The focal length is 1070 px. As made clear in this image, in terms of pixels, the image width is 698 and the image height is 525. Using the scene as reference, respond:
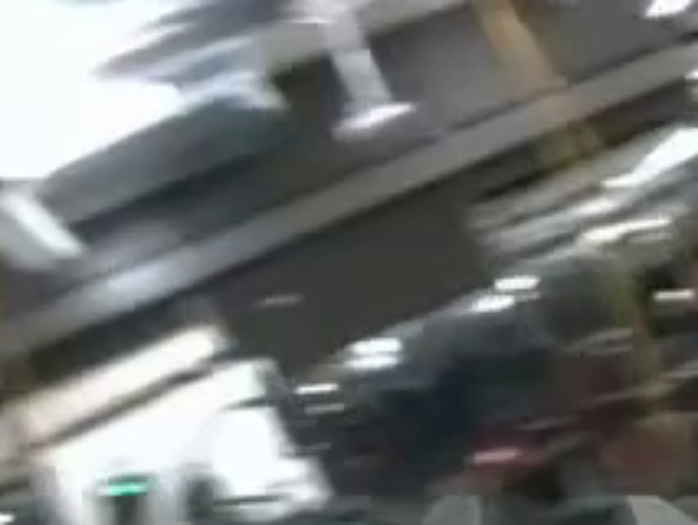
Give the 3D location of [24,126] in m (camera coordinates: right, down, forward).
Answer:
(-1.298, -0.541, 4.582)

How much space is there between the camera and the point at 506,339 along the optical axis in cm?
466.9

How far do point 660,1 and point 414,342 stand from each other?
1950mm

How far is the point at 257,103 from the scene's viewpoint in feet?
15.579

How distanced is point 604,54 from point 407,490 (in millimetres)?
2169

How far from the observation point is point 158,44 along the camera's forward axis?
4543 mm

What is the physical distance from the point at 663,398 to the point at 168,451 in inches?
84.89

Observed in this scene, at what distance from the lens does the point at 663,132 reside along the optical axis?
4844 mm

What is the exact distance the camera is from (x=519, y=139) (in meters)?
4.851

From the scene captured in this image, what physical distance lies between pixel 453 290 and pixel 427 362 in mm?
343

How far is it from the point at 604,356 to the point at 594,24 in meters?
1.527

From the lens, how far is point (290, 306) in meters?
4.719

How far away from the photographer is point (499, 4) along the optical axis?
16.251ft

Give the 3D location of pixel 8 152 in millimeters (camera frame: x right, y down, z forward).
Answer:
(-1379, -439, 4626)

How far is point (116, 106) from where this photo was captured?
4.672 m

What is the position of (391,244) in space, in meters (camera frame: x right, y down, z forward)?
(0.203, -0.076, 4.778)

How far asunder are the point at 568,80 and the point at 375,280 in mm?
1279

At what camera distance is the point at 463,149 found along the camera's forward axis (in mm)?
4845
